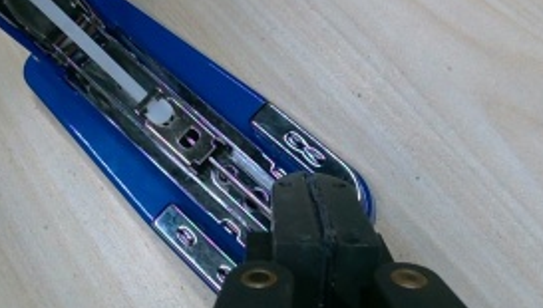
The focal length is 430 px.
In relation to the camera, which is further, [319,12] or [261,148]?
[319,12]

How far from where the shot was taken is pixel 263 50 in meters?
0.163

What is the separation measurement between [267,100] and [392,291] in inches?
3.45

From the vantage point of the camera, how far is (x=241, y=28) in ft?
0.550

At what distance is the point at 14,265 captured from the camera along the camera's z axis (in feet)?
0.485

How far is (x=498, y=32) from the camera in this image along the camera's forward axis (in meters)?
0.154

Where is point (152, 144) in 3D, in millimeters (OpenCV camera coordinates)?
(-39, -3, 141)

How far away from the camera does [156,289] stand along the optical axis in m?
0.139

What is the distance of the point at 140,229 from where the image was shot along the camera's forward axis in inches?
5.76

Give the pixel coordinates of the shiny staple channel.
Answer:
(148, 112)

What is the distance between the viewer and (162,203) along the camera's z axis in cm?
13.6

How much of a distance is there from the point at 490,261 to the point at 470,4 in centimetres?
9.1

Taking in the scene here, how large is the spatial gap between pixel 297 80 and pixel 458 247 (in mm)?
78

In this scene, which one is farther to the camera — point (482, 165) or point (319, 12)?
point (319, 12)

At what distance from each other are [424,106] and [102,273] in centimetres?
12.3

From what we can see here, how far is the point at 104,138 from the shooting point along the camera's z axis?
0.146 metres

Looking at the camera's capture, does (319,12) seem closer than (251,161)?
No

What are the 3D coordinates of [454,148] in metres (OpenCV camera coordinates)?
(0.060, -0.002, 0.143)
